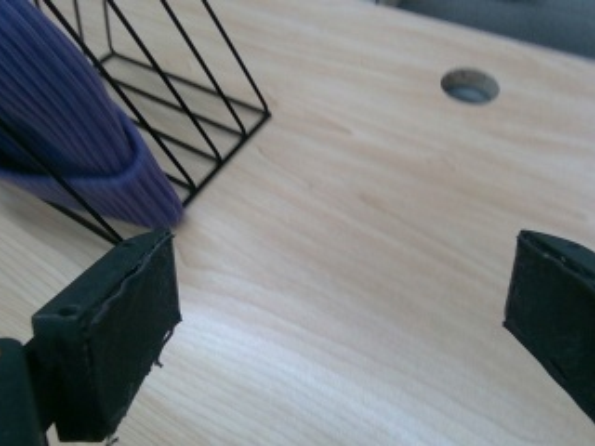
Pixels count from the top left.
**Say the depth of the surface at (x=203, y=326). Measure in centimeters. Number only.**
24.0

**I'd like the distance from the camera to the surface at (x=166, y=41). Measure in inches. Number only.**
16.1

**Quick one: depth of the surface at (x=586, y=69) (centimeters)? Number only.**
35.1

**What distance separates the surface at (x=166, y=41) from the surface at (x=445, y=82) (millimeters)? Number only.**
275

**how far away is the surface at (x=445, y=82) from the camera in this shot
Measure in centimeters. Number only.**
35.2

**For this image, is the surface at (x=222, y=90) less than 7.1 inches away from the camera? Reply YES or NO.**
NO

